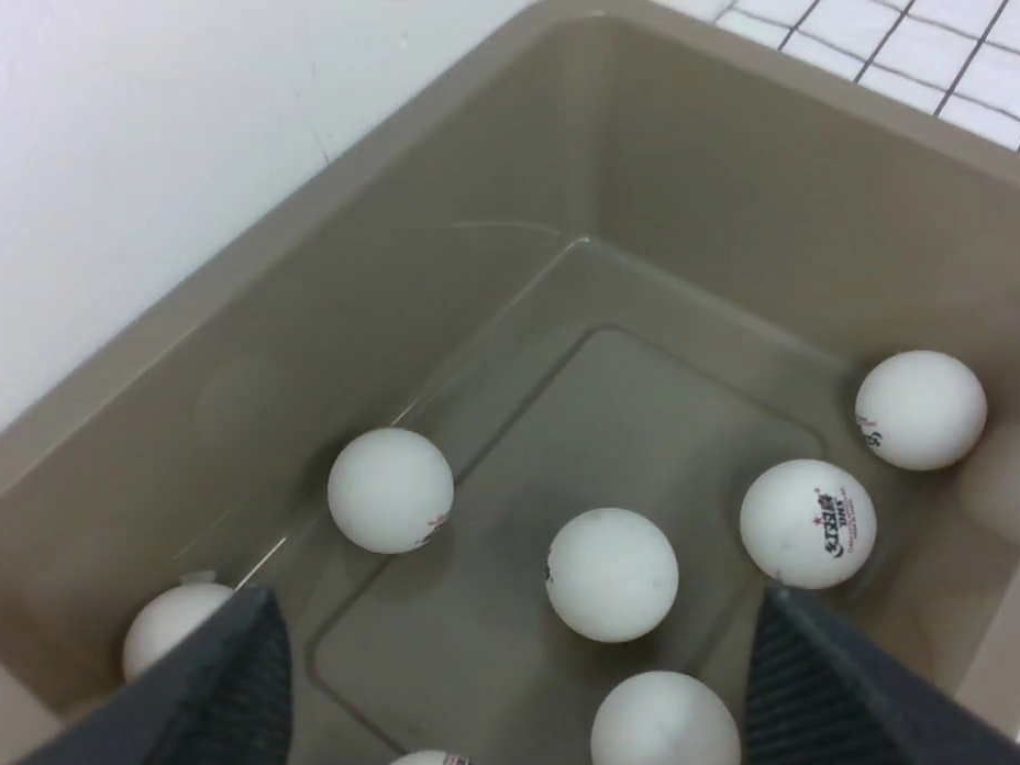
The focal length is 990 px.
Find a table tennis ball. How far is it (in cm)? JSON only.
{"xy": [390, 474], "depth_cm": 30.0}
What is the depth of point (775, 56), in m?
0.334
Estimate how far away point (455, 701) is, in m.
0.298
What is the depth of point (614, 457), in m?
0.350
